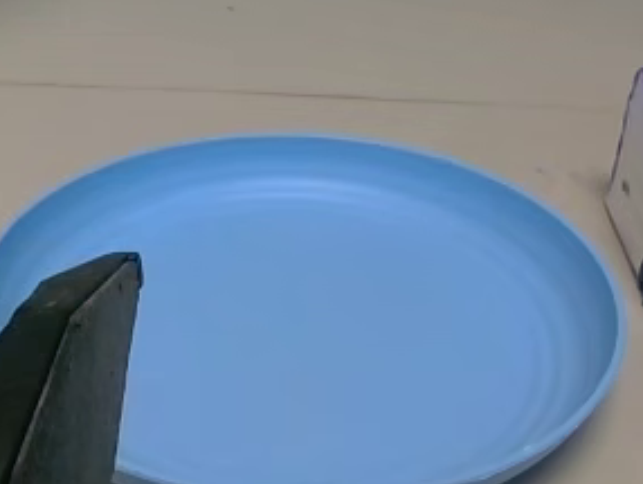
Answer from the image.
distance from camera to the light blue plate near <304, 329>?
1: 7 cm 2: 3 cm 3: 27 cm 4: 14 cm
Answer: 3
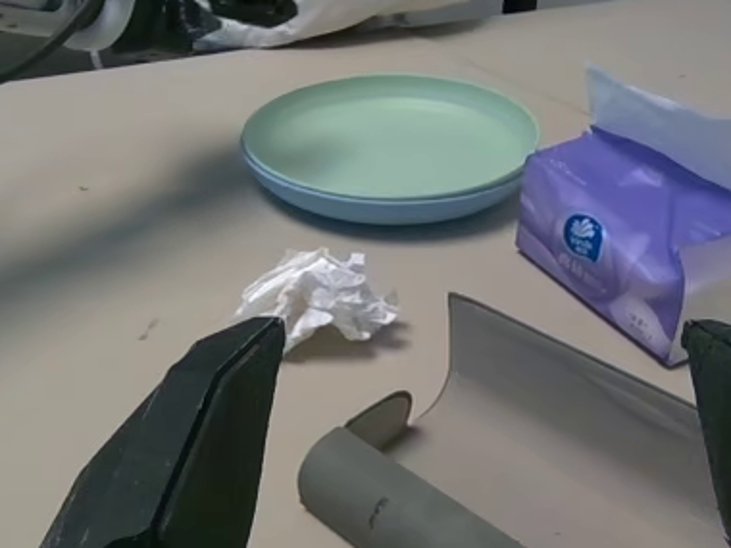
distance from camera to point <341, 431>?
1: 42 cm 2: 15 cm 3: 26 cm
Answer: 3
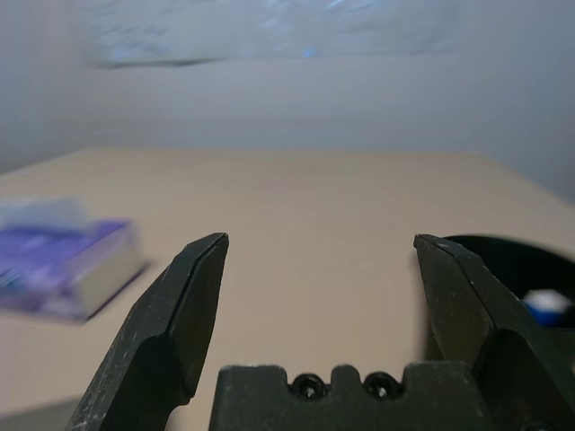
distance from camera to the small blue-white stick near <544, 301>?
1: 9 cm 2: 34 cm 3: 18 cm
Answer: 3
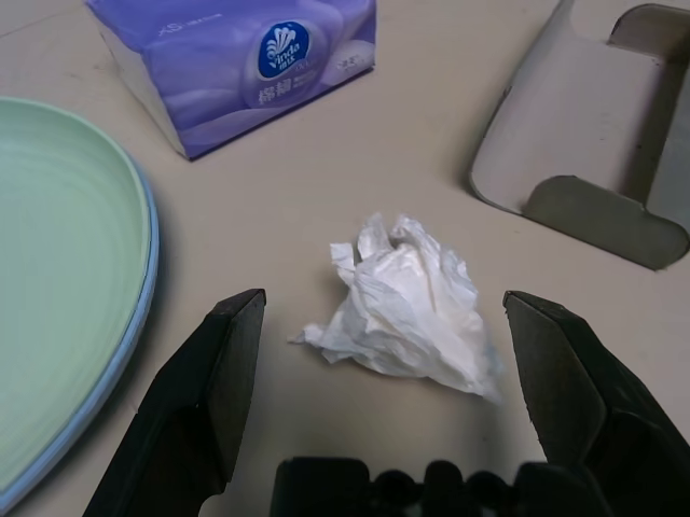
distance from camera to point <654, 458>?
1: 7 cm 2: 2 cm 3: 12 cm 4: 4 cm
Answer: 1
